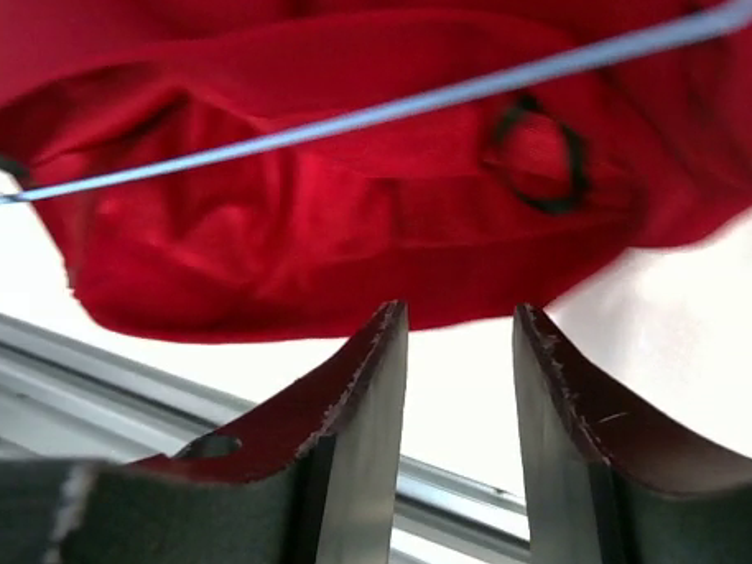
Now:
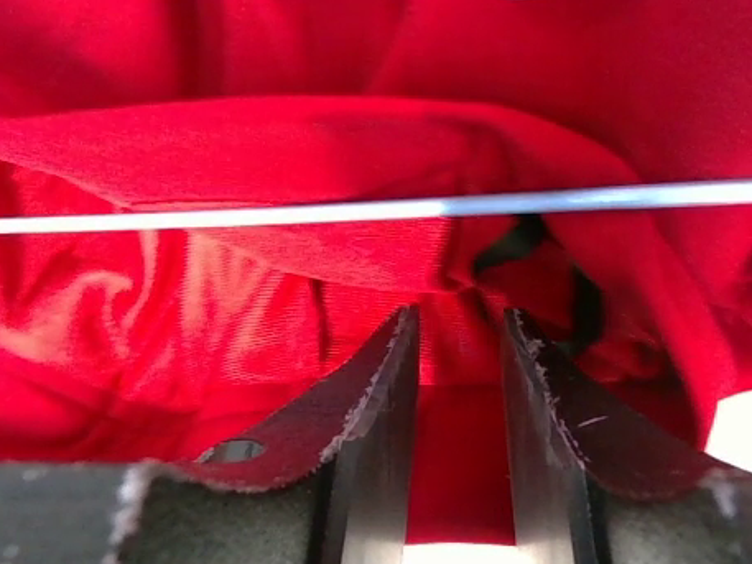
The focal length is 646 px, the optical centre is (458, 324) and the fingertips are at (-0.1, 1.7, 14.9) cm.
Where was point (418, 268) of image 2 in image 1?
[456, 155]
